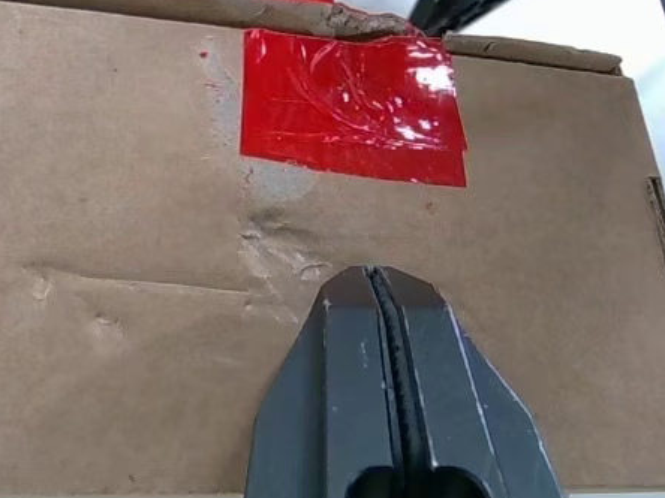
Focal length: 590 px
viewer distance to the surface at x=509, y=178 (millimetres) ... 122
est. distance the box at x=301, y=277 to the red tape at x=352, y=111 (millimetres) ... 39
lens-to-box at x=301, y=277 distance (millimetres) ... 105
more remote of the surface at x=268, y=355 and the red tape at x=352, y=111 ... red tape at x=352, y=111
point-to-point distance the surface at x=390, y=353–the surface at x=268, y=355 (millimetres) ... 37
the surface at x=231, y=148 observed depth (millimetres) ... 112
